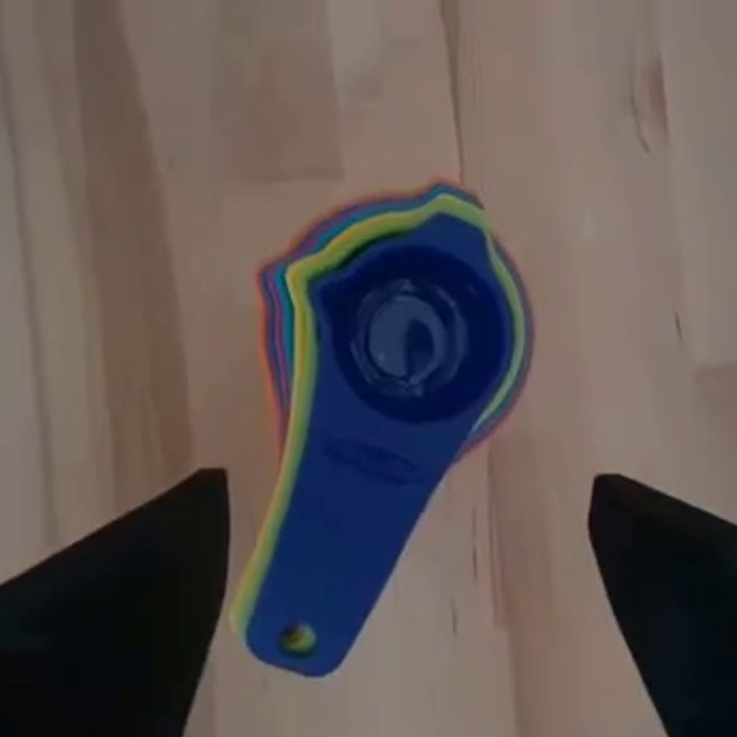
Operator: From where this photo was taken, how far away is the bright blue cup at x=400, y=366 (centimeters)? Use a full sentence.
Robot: The camera depth at the bright blue cup at x=400, y=366 is 19.7 centimetres.
